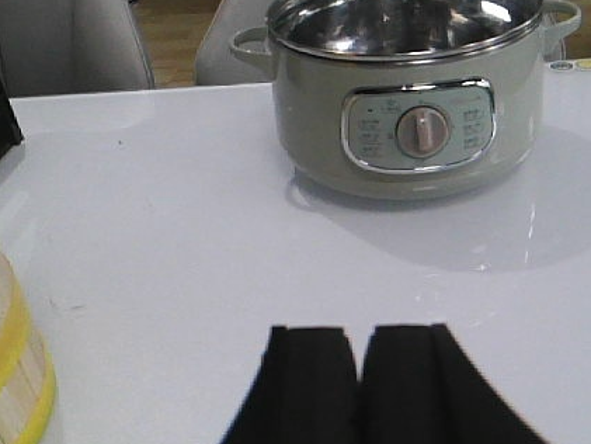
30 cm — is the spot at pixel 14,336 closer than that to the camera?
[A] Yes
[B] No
B
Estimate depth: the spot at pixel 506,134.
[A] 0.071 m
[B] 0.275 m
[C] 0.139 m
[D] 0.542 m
D
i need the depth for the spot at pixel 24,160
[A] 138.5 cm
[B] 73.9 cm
B
